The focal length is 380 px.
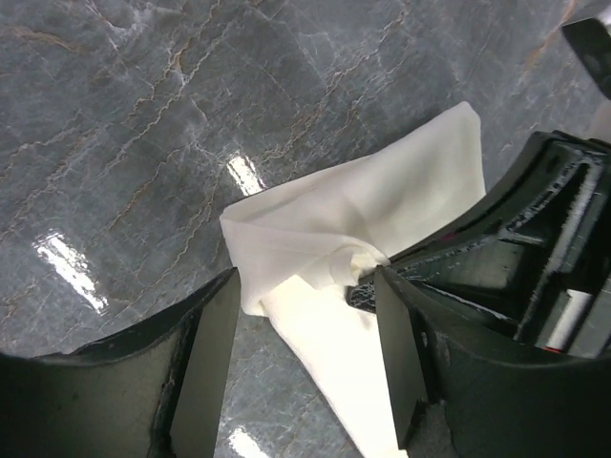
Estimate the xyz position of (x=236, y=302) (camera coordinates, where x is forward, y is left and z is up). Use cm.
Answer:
(14.3, 2.9, -2.8)

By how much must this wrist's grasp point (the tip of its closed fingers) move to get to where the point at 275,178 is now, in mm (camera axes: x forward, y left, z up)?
(65, 19, 48)

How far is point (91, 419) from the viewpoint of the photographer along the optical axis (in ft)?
0.187

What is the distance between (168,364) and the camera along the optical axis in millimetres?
79

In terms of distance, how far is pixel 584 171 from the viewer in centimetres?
13.7

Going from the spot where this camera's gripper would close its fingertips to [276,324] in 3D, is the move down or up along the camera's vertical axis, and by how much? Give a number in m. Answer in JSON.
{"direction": "down", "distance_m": 0.038}

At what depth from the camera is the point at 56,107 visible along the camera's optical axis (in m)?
0.165

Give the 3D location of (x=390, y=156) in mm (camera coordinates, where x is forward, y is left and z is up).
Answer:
(231, -49, 45)

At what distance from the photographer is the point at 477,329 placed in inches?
3.48

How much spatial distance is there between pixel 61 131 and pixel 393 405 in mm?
180

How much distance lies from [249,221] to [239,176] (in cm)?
2.5

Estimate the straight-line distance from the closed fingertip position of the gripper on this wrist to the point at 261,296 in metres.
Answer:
0.056

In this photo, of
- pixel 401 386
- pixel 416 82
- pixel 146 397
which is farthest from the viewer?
pixel 416 82

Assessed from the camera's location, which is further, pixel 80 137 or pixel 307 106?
pixel 307 106

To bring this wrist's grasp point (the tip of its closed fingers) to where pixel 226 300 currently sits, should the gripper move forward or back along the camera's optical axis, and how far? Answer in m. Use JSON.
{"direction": "back", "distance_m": 0.022}

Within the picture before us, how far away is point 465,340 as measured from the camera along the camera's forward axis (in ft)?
0.265

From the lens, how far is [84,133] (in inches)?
6.77

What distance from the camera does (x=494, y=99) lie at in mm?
268

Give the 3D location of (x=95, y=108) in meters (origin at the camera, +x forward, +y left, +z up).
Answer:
(0.172, 0.100, 0.057)

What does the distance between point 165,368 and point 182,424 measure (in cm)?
2.0

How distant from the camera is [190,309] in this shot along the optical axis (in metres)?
0.101

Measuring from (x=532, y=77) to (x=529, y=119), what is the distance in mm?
30

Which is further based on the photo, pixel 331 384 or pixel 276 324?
pixel 331 384

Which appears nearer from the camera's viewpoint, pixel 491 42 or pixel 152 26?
pixel 152 26

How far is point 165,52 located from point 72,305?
13.3 cm

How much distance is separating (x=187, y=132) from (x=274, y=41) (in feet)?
0.220

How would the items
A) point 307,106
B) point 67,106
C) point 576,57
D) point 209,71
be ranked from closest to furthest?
point 67,106, point 209,71, point 307,106, point 576,57
